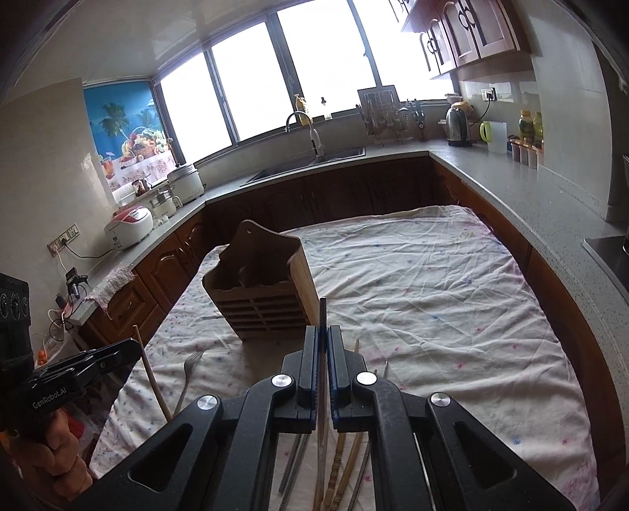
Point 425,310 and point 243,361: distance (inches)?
About 11.9 inches.
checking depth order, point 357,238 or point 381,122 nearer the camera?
Point 357,238.
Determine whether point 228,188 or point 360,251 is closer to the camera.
Point 360,251.
